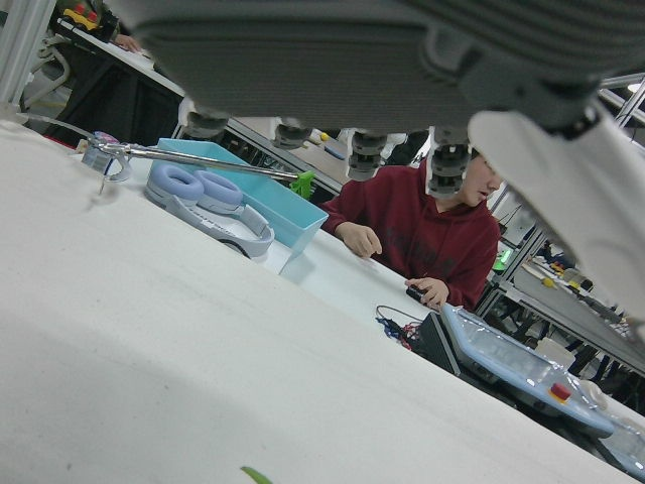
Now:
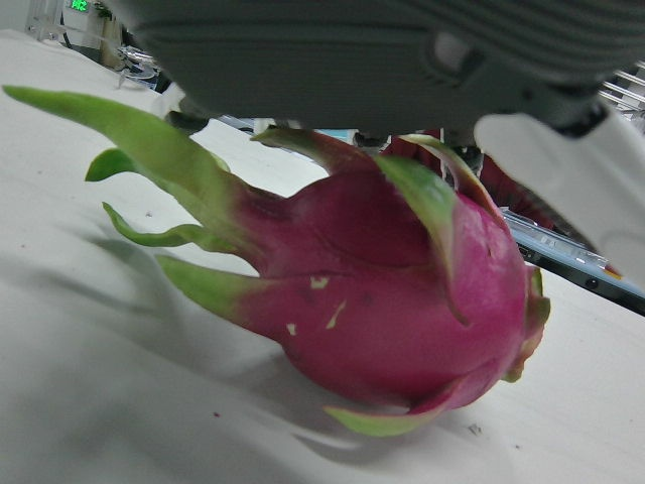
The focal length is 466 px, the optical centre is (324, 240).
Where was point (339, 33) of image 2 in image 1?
on the gripper
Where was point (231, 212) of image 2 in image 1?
out of view
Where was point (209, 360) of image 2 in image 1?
out of view
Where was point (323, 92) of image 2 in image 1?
on the gripper
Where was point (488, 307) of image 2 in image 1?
out of view
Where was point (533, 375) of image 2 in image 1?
out of view
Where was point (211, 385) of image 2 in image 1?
out of view
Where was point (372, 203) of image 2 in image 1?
out of view
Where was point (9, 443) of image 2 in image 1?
out of view
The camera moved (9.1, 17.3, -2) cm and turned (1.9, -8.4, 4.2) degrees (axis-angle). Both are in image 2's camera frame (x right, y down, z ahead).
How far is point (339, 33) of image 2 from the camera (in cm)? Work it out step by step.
Match in image 1: it moves with the camera, so can't triangulate
Depth ≈ 7.6 cm
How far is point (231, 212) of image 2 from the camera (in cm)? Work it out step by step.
Match in image 1: out of view, so can't triangulate
Depth ≈ 15.4 cm
